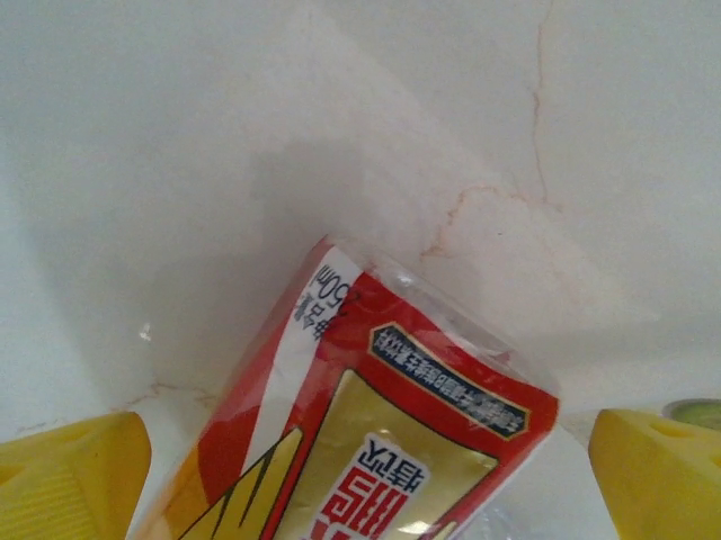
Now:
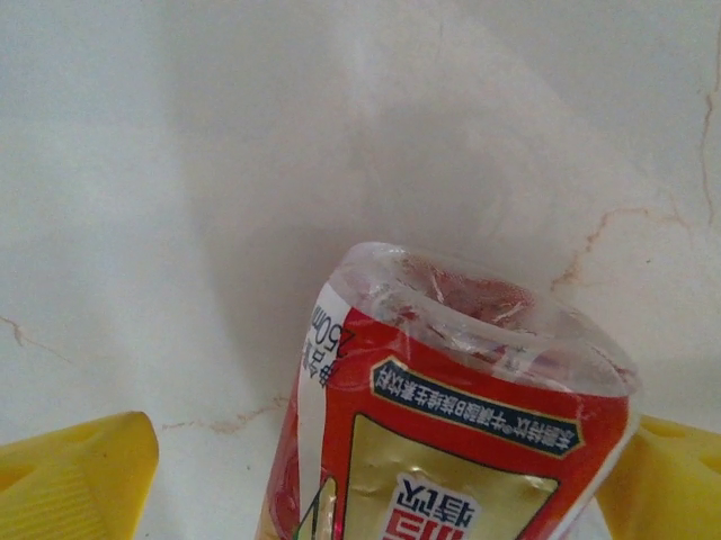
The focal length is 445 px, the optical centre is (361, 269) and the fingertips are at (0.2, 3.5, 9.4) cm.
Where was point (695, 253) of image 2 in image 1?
[536, 226]
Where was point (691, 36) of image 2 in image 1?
[514, 39]
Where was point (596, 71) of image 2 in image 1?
[441, 69]
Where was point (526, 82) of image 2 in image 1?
[383, 77]
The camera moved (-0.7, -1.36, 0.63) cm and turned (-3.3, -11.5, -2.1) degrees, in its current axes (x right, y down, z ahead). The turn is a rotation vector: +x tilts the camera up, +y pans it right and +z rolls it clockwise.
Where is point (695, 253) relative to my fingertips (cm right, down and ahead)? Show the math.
Same point in image 1: (536, 226)
Lens distortion: small
With the camera's turn undone = (536, 226) rotated by (3.3, 11.5, 2.1) degrees = (654, 203)
Shift in y = 203 − 253 = -50 px
Pixels from centre = 203 − 269 = -66 px
Depth = (focal length × move down − pixels from centre × move ahead) ÷ shift = (445 × (-1.36) − (-66) × 0.63) ÷ (-50) = (-605.2 − (-41.58)) ÷ (-50) = -563.62 ÷ (-50) = 11.3 cm
Right of the camera = (x − centre x) × depth ÷ focal length = (695 − 361) × 11.3 ÷ 445 = 8.5 cm
Down from the camera = (y − centre y) × depth ÷ focal length = (253 − 269) × 11.3 ÷ 445 = -0.4 cm
Offset = (right, down, depth) − fingertips = (8.5, -0.4, 11.3) − (0.2, 3.5, 9.4) = (8.3, -3.9, 1.9) cm
If I closed now, would that point be between the fingertips? no
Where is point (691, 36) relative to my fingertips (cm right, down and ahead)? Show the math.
Same point in image 1: (514, 39)
Lens distortion: small
With the camera's turn undone = (514, 39) rotated by (3.3, 11.5, 2.1) degrees = (641, -12)
Shift in x = 641 − 691 = -50 px
Pixels from centre = 641 − 361 = 280 px
Depth = (focal length × move right − pixels from centre × move ahead) ÷ shift = (445 × (-0.7) − 280 × 0.63) ÷ (-50) = (-311.5 − 176.4) ÷ (-50) = -487.9 ÷ (-50) = 9.8 cm
Right of the camera = (x − centre x) × depth ÷ focal length = (691 − 361) × 9.8 ÷ 445 = 7.3 cm
Down from the camera = (y − centre y) × depth ÷ focal length = (36 − 269) × 9.8 ÷ 445 = -5.1 cm
Offset = (right, down, depth) − fingertips = (7.3, -5.1, 9.8) − (0.2, 3.5, 9.4) = (7.1, -8.6, 0.4) cm
If I closed now, would that point be between the fingertips? no
